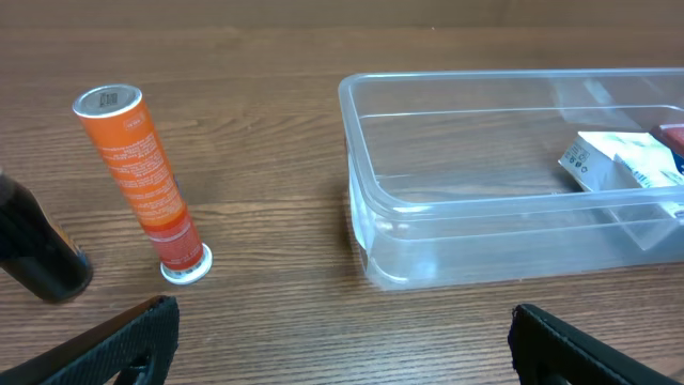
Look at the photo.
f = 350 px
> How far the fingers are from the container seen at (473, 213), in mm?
approx 112 millimeters
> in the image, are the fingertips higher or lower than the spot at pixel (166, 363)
higher
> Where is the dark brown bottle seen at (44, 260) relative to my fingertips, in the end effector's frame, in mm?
175 millimeters to the left, 51 millimeters down and 92 millimeters forward
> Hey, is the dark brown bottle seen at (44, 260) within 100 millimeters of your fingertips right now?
nope
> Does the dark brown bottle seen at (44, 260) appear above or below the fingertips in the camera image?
above
